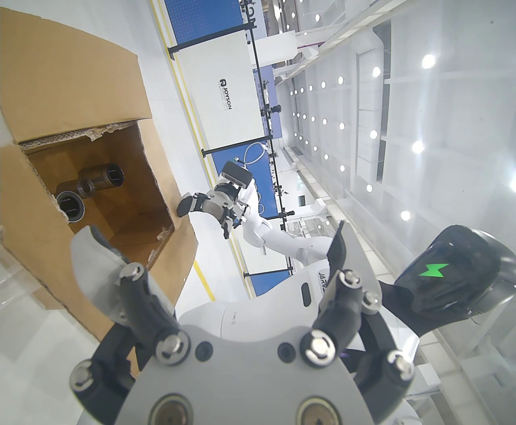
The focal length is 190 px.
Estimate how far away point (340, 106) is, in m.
6.265
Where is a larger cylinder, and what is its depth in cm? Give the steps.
Location: (69, 205)
Edge pixels: (63, 191), (81, 219)
Size in the image = sqrt((81 - 63)**2 + (219 - 191)**2) = 33 px
Real size ~ 4.8 cm
Depth = focal length * real size / size in the image = 190 * 4.8 / 33 = 27.6 cm
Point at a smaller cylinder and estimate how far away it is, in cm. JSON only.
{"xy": [103, 176], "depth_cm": 36.6}
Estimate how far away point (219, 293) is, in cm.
298.9
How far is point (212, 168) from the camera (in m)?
3.276
